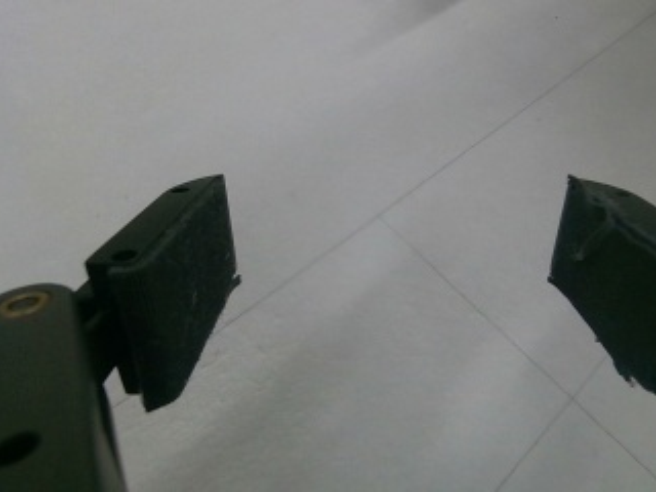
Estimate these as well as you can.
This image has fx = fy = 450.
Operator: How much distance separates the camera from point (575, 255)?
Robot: approximately 9.3 cm
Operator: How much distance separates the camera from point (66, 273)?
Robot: approximately 15.9 cm
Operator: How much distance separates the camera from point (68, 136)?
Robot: approximately 19.3 cm
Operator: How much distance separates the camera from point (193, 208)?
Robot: approximately 9.0 cm
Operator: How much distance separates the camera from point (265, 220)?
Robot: approximately 17.0 cm
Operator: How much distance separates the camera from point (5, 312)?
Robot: approximately 7.0 cm
